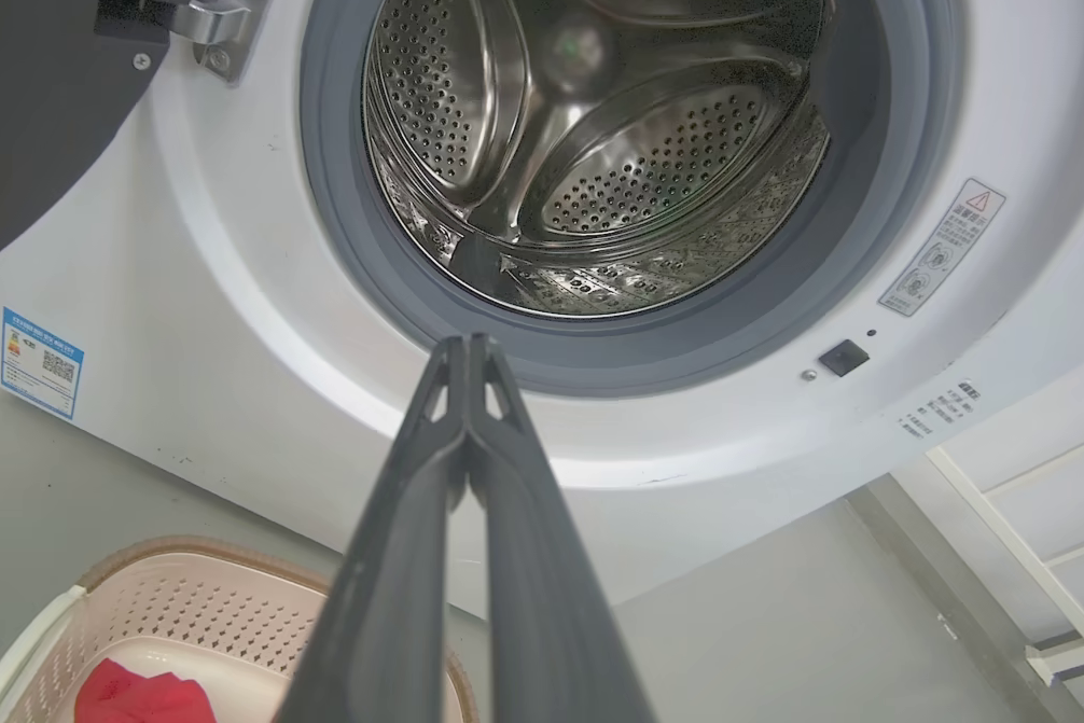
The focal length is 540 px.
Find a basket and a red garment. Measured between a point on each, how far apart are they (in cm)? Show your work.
Basket: at (195, 608), depth ≈ 40.7 cm
Red garment: at (123, 697), depth ≈ 38.1 cm
Gap across the image ≈ 7.0 cm
Depth gap = 40.7 - 38.1 = 2.6 cm
Distance = √(gap across the image² + depth gap²) = √(7.0² + 2.6²) = 7.5 cm
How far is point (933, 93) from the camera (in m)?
0.248
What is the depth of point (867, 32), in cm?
25.8
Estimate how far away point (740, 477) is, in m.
0.394
